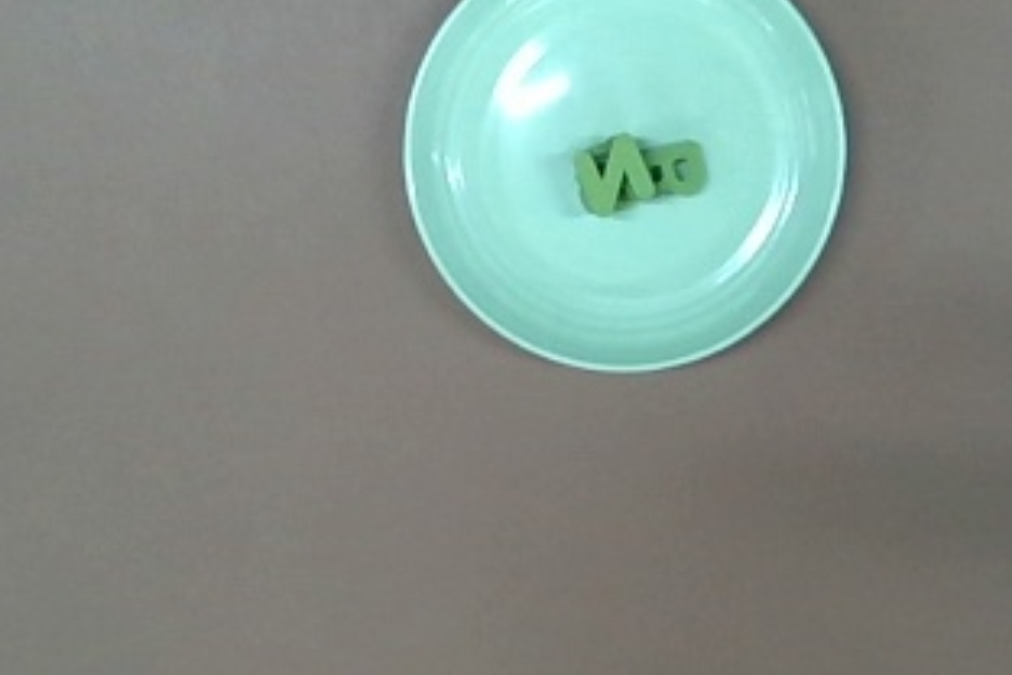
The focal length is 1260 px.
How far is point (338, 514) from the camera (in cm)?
62.5
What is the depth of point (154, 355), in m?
0.620
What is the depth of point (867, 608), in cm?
61.8
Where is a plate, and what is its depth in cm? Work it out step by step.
Pixel: (617, 261)
Edges: (407, 150), (844, 150)
Size in the image = 844 - 407 = 437 px
Physical size ≈ 19.9 cm
Distance = focal length × physical size / size in the image = 1260 × 19.9 / 437 = 57.4 cm
